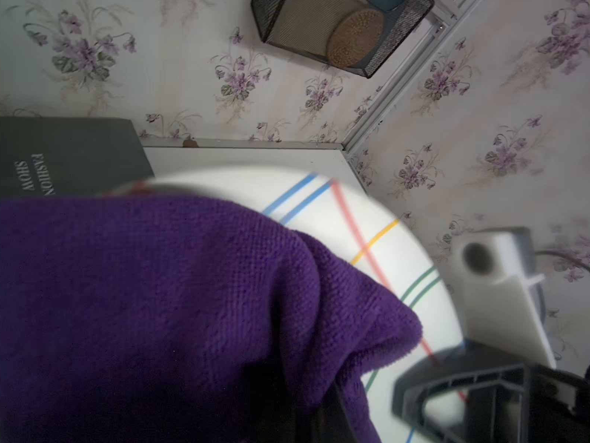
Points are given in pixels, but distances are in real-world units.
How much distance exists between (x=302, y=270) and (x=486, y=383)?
0.138 metres

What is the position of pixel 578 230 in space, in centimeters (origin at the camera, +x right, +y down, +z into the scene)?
(57.1, 1.7, 47.6)

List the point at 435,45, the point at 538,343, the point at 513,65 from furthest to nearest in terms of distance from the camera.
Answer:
the point at 435,45 → the point at 513,65 → the point at 538,343

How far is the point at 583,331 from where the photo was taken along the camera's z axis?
0.491m

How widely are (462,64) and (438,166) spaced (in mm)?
228

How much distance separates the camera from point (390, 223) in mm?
128

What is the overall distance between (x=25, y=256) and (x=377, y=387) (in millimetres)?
142

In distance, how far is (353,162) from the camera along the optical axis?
0.858 m

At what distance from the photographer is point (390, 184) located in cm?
76.9

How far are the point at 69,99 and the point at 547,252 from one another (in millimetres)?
922

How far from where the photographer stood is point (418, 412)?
0.126m

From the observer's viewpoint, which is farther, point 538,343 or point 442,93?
point 442,93

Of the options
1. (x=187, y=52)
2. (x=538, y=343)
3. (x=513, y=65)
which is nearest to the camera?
(x=538, y=343)

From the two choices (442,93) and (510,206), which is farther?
(442,93)

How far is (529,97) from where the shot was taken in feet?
1.643

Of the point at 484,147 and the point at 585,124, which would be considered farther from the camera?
the point at 484,147

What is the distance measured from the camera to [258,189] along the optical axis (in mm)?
99

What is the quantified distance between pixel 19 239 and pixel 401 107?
2.645 feet

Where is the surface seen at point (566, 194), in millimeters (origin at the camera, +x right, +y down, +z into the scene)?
(552, -51, 481)

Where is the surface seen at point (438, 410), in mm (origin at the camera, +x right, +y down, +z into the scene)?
(78, 95, 132)

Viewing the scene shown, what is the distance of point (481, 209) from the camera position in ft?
1.956

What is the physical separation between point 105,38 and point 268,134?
0.356m

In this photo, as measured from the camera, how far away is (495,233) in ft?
0.530
